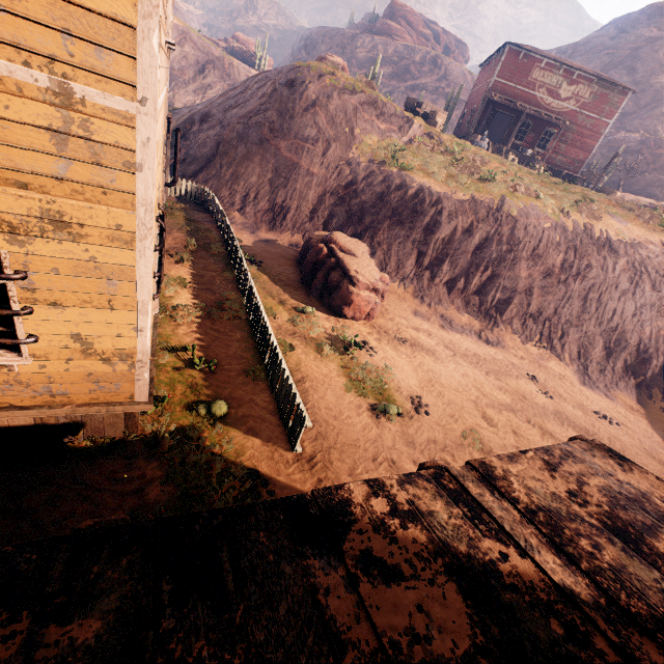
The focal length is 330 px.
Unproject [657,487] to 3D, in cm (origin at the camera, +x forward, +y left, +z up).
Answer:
(269, -264, -126)

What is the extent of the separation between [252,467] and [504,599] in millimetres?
5147

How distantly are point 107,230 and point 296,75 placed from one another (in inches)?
846

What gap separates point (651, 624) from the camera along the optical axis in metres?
1.56

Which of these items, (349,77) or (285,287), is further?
(349,77)

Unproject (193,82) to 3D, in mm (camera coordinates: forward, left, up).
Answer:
(36906, 15397, 27737)

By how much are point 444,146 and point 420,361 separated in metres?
17.9

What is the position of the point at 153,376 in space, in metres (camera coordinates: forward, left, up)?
(5.73, 3.09, -0.76)

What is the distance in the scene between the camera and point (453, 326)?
47.0 feet

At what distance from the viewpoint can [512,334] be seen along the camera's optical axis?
14805 millimetres

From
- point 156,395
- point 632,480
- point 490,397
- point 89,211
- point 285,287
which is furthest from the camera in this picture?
point 285,287

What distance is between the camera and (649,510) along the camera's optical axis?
2357 millimetres

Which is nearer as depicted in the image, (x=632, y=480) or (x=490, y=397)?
(x=632, y=480)

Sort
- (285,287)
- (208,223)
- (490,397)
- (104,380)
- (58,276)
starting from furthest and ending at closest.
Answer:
(208,223), (285,287), (490,397), (104,380), (58,276)

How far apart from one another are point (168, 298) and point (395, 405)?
705 cm

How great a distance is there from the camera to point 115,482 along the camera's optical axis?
5090 mm

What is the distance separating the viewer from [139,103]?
318 centimetres

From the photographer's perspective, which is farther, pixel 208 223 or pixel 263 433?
pixel 208 223

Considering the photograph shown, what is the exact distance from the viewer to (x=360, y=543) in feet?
5.33

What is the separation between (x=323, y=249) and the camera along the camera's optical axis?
12508mm

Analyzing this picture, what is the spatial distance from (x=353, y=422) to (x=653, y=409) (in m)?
13.5

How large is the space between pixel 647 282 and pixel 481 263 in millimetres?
7497

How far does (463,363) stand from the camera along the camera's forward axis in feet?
38.6
